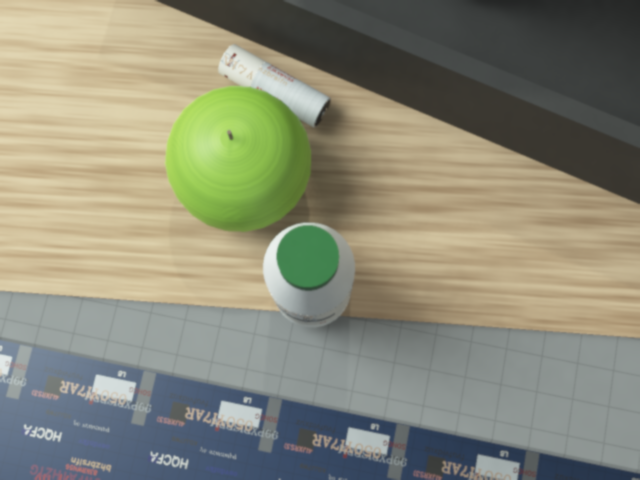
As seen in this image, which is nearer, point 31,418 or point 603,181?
point 603,181

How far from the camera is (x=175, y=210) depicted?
19.90 inches

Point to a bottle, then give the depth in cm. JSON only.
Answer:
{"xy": [310, 274], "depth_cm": 38.5}

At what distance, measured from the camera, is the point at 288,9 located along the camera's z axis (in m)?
0.459

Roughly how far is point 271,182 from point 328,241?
0.221 ft

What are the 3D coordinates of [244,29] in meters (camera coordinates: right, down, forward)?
(-0.047, -0.132, 0.514)

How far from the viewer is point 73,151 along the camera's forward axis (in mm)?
514

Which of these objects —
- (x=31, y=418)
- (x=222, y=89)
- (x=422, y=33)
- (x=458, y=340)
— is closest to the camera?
(x=222, y=89)

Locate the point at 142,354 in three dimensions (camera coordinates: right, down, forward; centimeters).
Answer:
(-10.6, 6.9, 49.0)

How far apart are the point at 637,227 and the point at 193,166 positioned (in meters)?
0.271

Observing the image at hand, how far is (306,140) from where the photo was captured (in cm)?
46.2

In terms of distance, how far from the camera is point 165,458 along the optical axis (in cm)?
107.2

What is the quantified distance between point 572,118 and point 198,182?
0.202m

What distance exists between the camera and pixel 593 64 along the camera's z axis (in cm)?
51.9

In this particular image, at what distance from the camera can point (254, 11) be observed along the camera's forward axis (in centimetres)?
48.2

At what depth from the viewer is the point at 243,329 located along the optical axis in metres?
0.493

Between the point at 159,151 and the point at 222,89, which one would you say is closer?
the point at 222,89

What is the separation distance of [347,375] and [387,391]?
0.025 m
